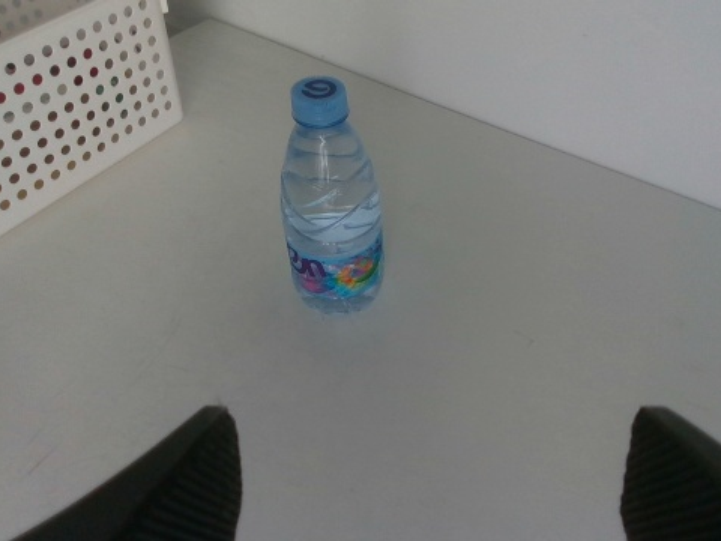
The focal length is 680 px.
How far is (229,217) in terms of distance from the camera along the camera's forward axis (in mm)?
586

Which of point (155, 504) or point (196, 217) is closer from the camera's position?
point (155, 504)

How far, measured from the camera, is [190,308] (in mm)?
512

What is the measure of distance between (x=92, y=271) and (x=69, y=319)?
5.0cm

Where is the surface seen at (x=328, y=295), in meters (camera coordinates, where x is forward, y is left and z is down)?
(0.457, 0.022, 0.017)

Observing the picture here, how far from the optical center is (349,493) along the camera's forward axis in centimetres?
39.9

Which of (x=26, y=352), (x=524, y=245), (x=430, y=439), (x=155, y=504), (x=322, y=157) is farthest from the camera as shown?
(x=524, y=245)

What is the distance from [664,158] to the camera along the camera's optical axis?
0.54 meters

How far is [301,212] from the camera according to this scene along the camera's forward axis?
413 mm

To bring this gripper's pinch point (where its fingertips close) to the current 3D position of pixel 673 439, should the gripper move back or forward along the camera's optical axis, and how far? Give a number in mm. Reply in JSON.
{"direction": "back", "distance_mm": 20}

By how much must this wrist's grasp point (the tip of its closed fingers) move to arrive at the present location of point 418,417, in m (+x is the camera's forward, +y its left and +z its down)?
(0.314, -0.023, 0.062)

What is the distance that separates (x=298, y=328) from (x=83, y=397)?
146 mm

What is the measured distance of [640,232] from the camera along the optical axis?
1.763 feet

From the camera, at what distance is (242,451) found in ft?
1.39

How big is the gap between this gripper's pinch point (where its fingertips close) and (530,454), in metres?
0.31

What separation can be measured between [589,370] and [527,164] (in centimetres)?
23.1

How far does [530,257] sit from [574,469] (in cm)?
18.2

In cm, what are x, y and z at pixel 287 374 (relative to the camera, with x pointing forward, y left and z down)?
(46.3, 4.9, 7.1)

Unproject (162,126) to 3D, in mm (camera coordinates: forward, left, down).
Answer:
(656, 186, -135)

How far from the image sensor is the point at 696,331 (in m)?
0.46

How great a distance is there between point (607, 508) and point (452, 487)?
8.8 centimetres

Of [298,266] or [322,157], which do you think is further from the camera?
[298,266]

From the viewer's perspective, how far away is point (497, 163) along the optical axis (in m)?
0.61

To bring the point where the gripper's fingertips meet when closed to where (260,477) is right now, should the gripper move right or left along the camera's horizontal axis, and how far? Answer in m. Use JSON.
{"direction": "left", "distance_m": 0.073}

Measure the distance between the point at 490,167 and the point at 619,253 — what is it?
14.7cm

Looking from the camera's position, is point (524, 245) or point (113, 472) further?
point (524, 245)

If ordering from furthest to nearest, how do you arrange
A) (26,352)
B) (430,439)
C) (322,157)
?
(26,352) > (430,439) > (322,157)
